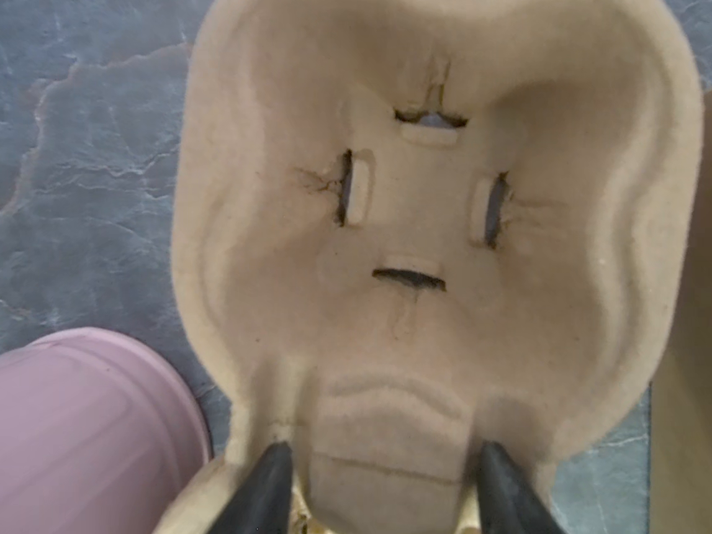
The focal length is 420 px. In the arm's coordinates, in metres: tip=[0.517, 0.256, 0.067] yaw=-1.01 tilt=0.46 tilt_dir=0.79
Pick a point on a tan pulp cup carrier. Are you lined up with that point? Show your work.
Tan pulp cup carrier: pixel (441, 162)
Where the gripper would land: (378, 467)
Error right in the image ~ 0.015 m
Error up in the image ~ 0.069 m
Image right, in the arm's axes = (cos(yaw), sin(yaw)) = (cos(-1.01), sin(-1.01)) = (0.532, -0.847)
Image up, in the arm's axes = (-sin(yaw), cos(yaw)) = (0.847, 0.532)
Move = error right * image right + error up * image up = 0.015 * (0.532, -0.847) + 0.069 * (0.847, 0.532) = (0.066, 0.024) m
Target = tip + move = (0.517, 0.256) + (0.066, 0.024) = (0.583, 0.280) m
Length of the move = sqrt(0.066**2 + 0.024**2) = 0.070 m
Lined up (within 0.02 m)? 0.070 >= 0.02, so no
